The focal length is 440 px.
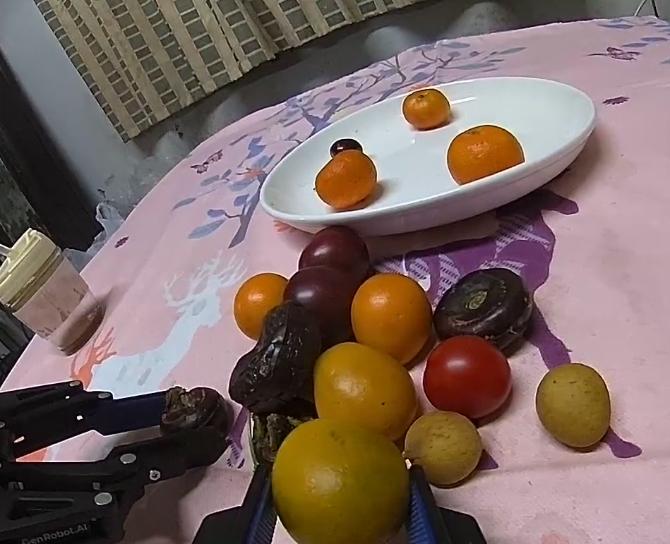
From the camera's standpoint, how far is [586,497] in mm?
101

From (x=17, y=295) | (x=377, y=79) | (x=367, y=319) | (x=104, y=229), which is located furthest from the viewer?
(x=104, y=229)

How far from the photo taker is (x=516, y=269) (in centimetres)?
19.6

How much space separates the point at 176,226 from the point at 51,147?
4.553 ft

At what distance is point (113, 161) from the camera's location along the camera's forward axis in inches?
58.25

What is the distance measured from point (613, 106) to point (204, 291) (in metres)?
0.367

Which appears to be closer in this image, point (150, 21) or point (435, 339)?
point (435, 339)

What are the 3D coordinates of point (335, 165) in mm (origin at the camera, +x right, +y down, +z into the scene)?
(0, -72, 288)

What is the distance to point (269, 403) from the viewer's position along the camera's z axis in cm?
15.3

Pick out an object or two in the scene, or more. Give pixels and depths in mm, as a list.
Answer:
- red tomato (466, 377): 136 mm
- yellow-orange fruit (340, 497): 91 mm
- lidded jar (45, 300): 350 mm

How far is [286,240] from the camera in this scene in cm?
31.7

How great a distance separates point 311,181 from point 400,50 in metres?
0.895

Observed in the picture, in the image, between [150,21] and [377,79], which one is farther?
[150,21]

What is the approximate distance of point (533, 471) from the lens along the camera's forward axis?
11.7 cm

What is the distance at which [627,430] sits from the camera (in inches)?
4.43

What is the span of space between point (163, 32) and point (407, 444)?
1.362 m

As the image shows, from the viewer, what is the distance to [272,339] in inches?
6.17

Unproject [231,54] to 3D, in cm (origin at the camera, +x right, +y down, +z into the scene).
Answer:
(-26.2, -58.2, 101.9)
